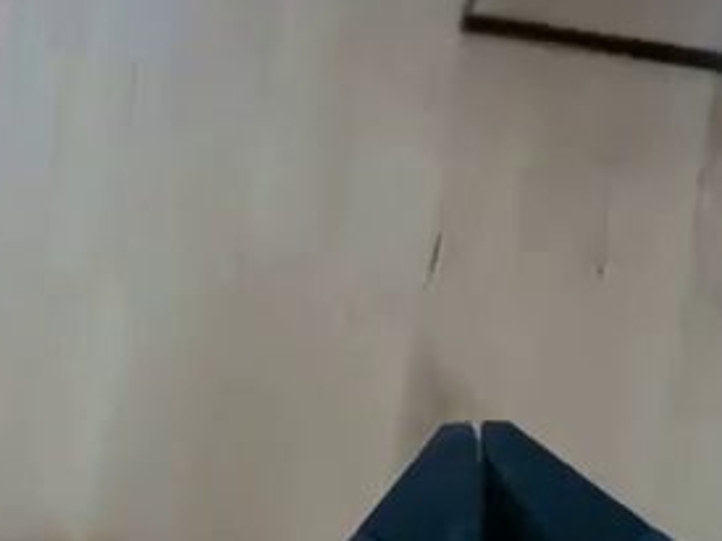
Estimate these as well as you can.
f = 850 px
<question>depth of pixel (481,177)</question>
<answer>45 cm</answer>
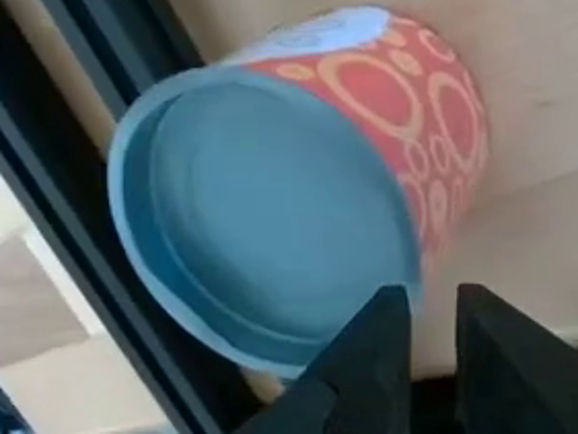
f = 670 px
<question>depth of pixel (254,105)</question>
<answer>13 cm</answer>
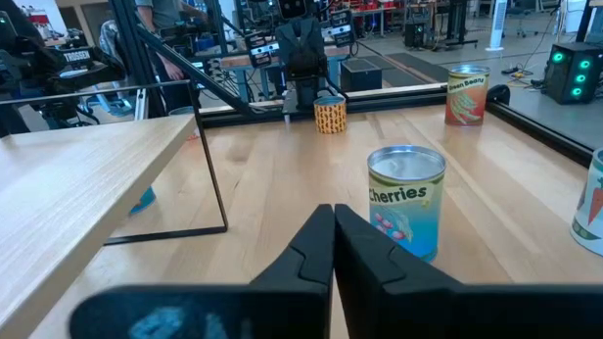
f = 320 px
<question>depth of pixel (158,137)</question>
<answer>27 cm</answer>
